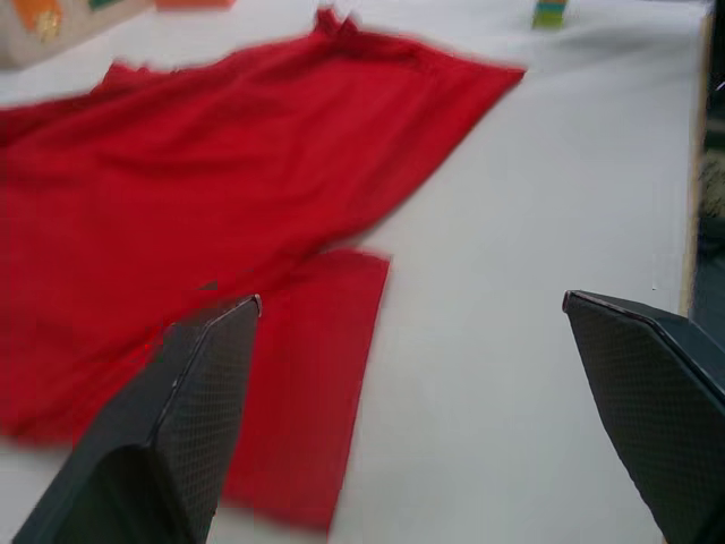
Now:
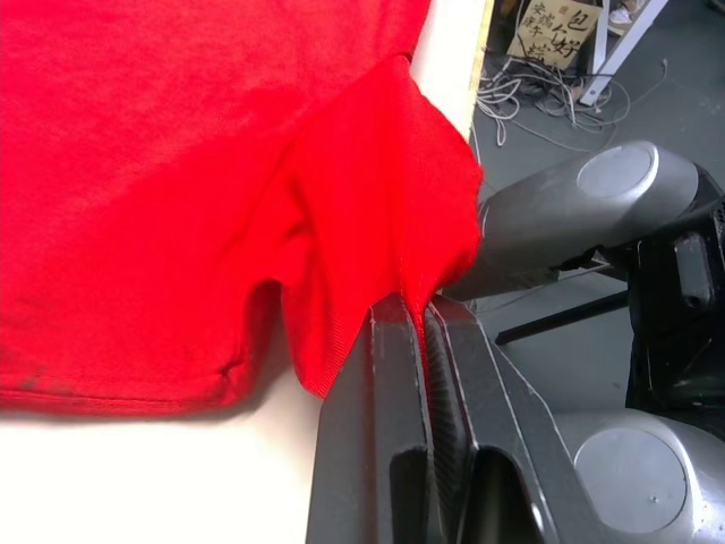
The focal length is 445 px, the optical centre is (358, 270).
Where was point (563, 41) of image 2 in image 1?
out of view
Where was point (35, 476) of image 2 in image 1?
out of view
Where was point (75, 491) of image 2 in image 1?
out of view
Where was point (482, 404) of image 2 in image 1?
on the gripper
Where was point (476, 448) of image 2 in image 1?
on the gripper
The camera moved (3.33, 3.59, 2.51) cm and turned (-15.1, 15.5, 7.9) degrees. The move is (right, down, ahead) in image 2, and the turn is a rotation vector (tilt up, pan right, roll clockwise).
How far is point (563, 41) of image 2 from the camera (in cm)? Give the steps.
In image 1: out of view, so can't triangulate
Estimated depth ≈ 131.1 cm
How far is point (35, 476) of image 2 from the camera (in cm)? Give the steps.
In image 1: out of view, so can't triangulate
Estimated depth ≈ 11.4 cm
